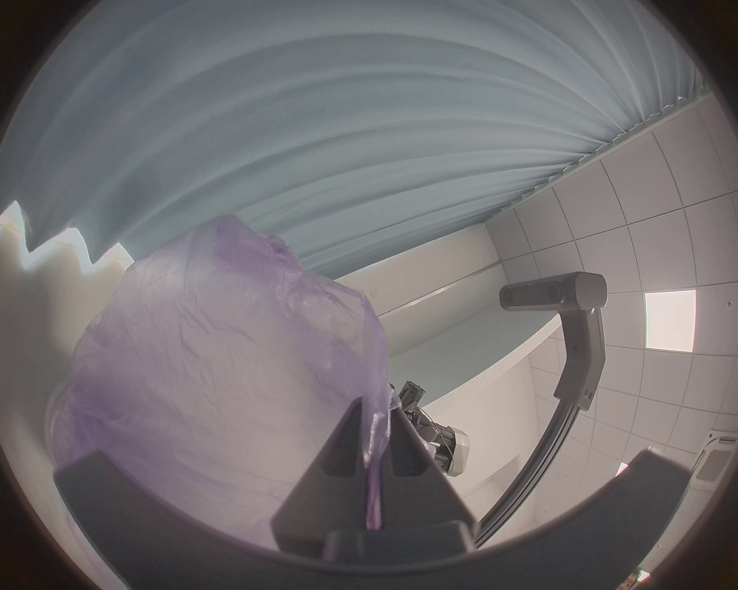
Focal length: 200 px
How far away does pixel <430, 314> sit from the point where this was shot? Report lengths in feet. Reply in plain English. It's about 7.5 ft away.
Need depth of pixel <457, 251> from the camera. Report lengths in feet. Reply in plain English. Estimated at 7.6 ft.
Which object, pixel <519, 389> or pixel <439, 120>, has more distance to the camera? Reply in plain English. Probably pixel <519, 389>.
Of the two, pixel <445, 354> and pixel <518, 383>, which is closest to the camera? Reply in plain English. Pretty sure it's pixel <445, 354>.
